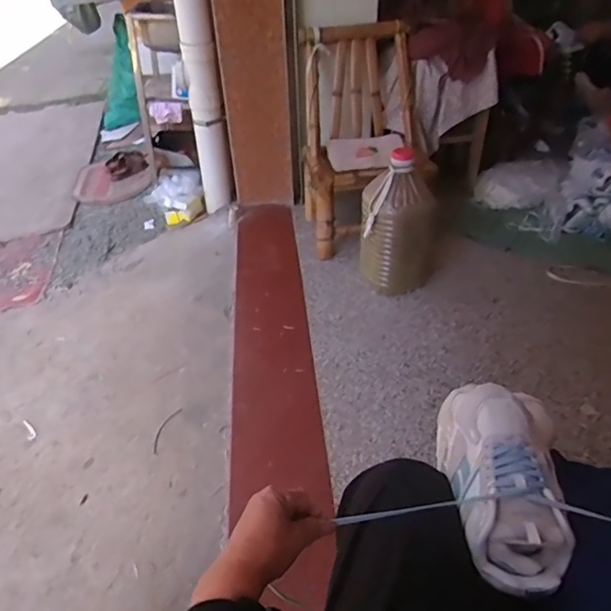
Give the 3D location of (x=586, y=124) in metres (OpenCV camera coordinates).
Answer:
(0.802, -0.515, 1.423)

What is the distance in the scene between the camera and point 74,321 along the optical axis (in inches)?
62.28

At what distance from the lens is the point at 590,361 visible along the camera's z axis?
1180 millimetres

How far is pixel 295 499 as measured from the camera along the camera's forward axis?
47.5 centimetres

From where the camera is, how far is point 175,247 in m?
1.827

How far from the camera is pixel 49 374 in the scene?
1.414m

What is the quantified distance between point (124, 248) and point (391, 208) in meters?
1.109

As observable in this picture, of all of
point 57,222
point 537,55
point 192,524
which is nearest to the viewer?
point 192,524

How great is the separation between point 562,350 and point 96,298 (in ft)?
4.655

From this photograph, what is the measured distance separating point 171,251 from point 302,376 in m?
0.829

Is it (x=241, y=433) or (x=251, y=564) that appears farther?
(x=241, y=433)

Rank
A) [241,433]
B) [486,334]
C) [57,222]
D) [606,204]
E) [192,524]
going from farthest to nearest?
[57,222], [606,204], [486,334], [241,433], [192,524]

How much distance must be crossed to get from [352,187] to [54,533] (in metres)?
1.182

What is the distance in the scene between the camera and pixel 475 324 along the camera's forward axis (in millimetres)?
1315

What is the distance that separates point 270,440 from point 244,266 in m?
0.666

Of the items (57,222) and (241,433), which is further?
(57,222)

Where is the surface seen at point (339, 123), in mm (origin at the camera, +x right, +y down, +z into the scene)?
(114, -606, 1656)

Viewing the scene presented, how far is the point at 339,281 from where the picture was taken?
5.057 ft

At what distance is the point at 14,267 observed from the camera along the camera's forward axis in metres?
1.853

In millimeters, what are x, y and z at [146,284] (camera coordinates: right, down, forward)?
(-537, -71, 1675)

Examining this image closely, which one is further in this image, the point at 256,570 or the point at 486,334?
the point at 486,334

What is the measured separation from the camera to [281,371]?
1265mm

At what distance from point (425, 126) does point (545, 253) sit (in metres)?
0.559
